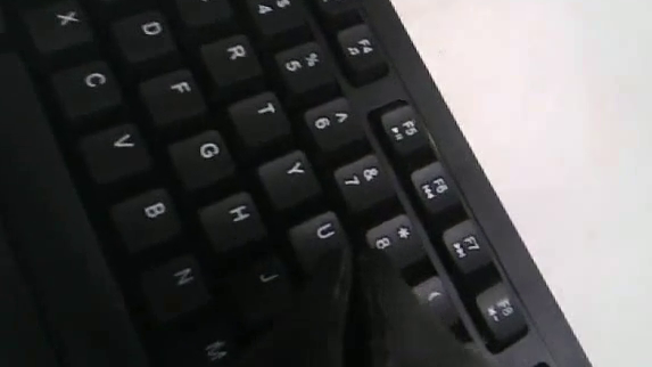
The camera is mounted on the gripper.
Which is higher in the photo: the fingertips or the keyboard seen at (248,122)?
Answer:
the keyboard seen at (248,122)
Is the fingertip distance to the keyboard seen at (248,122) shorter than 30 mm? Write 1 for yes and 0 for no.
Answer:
0
